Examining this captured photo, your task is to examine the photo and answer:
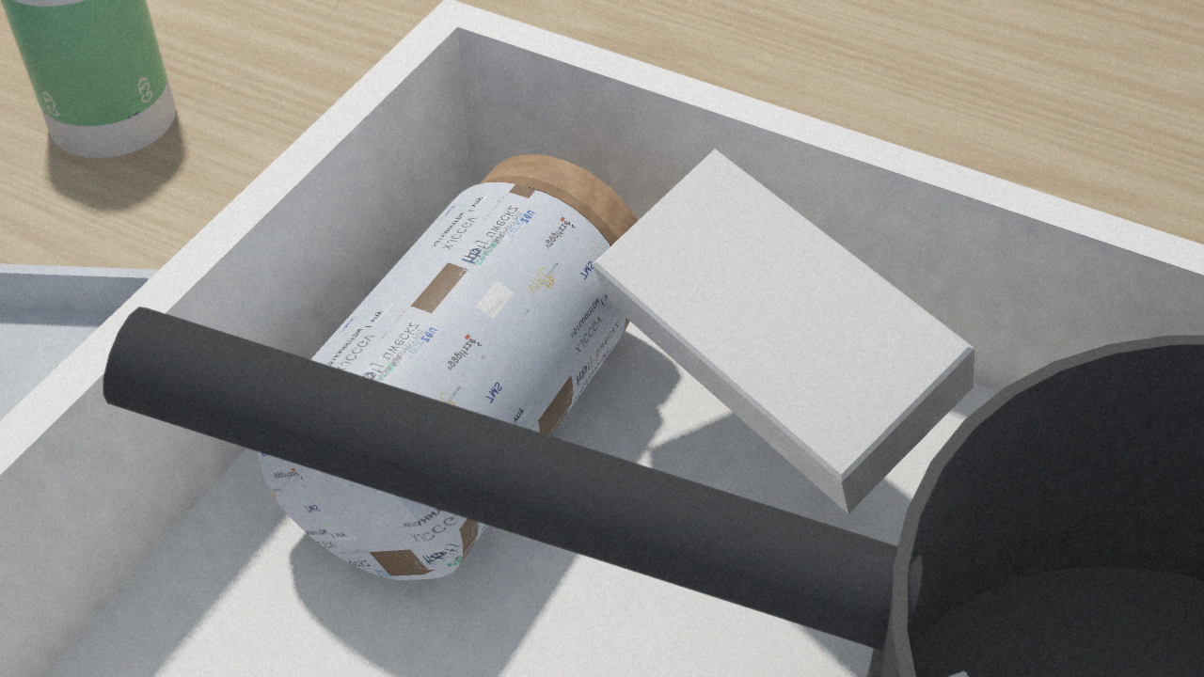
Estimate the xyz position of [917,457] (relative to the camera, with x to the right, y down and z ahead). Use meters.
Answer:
(0.096, 0.036, 0.424)

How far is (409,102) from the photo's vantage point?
1.438 feet

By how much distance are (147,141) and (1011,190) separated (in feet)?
1.029

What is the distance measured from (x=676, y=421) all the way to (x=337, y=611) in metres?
0.118

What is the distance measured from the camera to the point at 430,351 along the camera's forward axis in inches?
14.35

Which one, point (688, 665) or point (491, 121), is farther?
point (491, 121)

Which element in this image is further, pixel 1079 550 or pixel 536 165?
pixel 536 165

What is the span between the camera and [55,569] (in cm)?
36.1

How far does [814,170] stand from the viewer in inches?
16.41

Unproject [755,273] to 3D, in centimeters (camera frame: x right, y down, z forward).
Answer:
(4.1, -1.7, 37.1)

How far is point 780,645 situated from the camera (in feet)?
1.249

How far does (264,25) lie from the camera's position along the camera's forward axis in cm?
57.4

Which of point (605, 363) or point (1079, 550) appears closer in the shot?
point (1079, 550)

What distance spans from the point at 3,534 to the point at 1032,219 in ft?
0.923

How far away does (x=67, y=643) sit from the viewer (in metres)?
0.377

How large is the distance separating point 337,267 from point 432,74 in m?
0.069

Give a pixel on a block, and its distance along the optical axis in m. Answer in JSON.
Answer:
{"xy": [786, 328], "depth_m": 0.362}

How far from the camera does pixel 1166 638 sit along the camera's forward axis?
378 mm
